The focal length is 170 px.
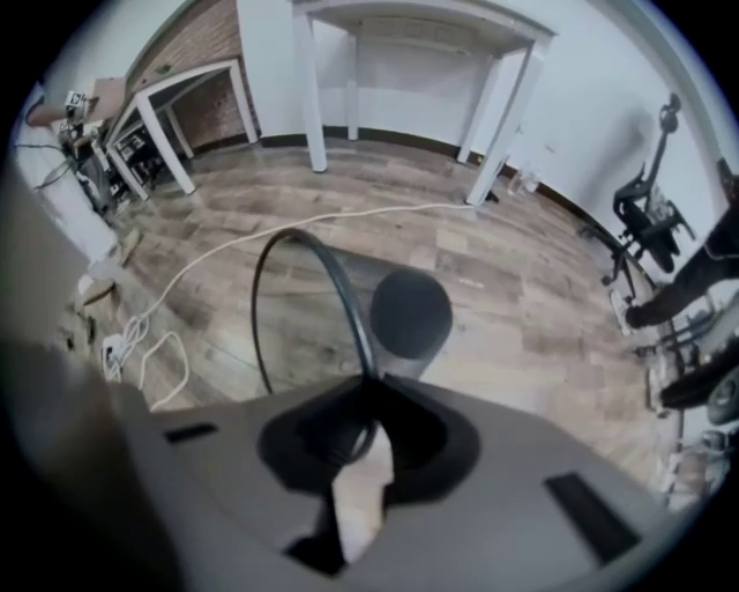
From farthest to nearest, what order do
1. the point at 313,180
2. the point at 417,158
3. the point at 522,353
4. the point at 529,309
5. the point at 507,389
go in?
the point at 417,158 > the point at 313,180 > the point at 529,309 > the point at 522,353 > the point at 507,389

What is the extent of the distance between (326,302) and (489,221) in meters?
0.726

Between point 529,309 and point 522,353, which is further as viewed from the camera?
point 529,309

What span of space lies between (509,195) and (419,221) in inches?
27.76

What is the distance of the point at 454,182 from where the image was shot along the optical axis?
29.90 inches

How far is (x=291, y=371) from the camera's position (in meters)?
0.355

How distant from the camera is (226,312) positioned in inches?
15.95

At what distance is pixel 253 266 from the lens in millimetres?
477

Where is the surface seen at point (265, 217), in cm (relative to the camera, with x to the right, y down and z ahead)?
(-42.0, -28.2, 57.6)

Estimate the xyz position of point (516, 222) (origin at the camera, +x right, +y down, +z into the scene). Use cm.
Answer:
(68.8, -32.6, 65.4)

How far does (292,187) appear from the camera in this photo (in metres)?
0.669

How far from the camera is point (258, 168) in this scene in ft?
2.557

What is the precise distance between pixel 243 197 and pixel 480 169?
41.33 inches

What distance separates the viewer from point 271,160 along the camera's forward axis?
0.822 metres

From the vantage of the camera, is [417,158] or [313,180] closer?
[313,180]

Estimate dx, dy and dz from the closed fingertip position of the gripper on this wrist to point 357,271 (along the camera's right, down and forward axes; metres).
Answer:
(-0.038, -0.108, 0.377)

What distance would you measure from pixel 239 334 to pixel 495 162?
3.305 ft

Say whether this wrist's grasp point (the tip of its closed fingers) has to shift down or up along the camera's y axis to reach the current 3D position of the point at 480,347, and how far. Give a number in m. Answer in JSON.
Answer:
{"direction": "down", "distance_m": 0.097}

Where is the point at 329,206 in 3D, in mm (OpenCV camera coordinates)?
(-166, -322, 610)

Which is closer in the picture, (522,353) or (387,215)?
(522,353)

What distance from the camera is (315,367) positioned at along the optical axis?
0.366 meters

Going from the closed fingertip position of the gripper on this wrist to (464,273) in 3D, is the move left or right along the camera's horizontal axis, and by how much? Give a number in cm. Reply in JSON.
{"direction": "right", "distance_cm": 29.4}

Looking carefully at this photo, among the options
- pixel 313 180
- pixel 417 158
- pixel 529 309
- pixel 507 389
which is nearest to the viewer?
pixel 507 389

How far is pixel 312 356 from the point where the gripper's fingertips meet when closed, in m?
0.318

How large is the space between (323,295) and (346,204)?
38.8 centimetres

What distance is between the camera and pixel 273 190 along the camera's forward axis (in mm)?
663

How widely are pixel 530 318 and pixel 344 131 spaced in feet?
4.825
